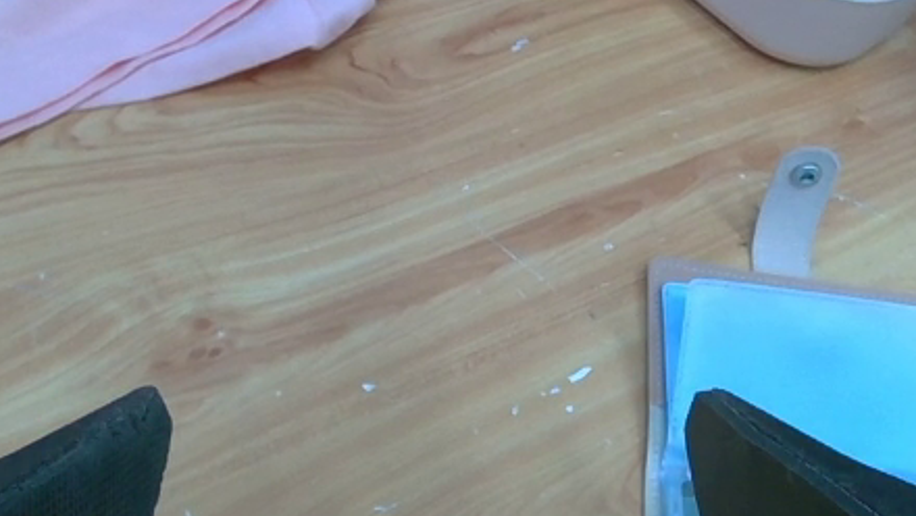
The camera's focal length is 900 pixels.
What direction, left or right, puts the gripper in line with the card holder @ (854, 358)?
My answer: right.
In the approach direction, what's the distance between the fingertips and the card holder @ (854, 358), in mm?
95 mm or so.
